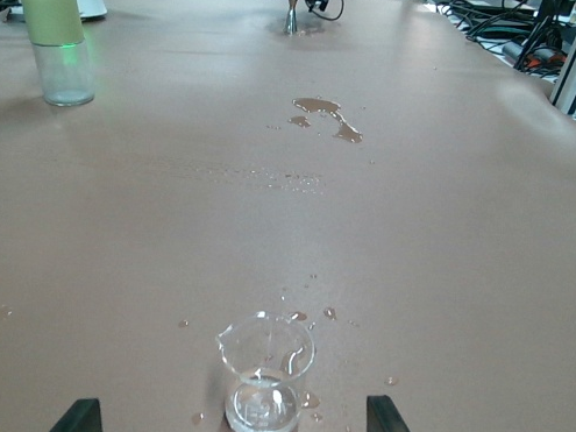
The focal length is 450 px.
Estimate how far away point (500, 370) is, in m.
0.307
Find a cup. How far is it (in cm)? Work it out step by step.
Position in the image: (267, 349)
Opposite edges: (229, 381), (304, 374)
Size in pixels = √((304 - 229)² + (381 - 374)²) = 75 px
Real size ≈ 5.0 cm
Depth = focal length · real size / size in pixels = 450 · 5.0 / 75 = 30.0 cm
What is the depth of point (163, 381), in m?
0.289
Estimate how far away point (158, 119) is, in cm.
63.4
